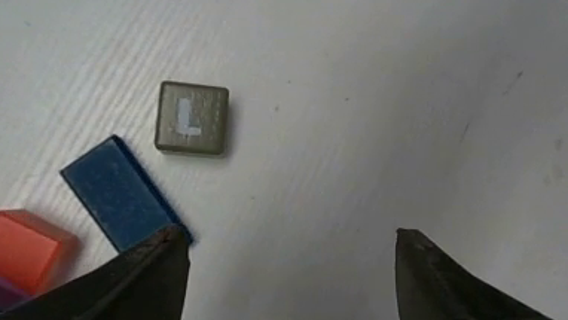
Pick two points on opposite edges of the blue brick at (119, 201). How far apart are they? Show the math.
Real size: about 3.0 cm
Edge pixels: (94, 220), (151, 179)
Size in pixels = sqrt((151 - 94)^2 + (220 - 179)^2) = 70 px
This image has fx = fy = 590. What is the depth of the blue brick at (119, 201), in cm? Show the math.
Distance from the camera = focal length * real size / size in pixels = 590 * 3.0 / 70 = 25.3 cm
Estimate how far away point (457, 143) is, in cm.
29.6
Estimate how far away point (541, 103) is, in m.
0.30
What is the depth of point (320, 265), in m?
0.28
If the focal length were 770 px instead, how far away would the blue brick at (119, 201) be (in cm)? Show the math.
Distance from the camera = focal length * real size / size in pixels = 770 * 3.0 / 70 = 33.0 cm
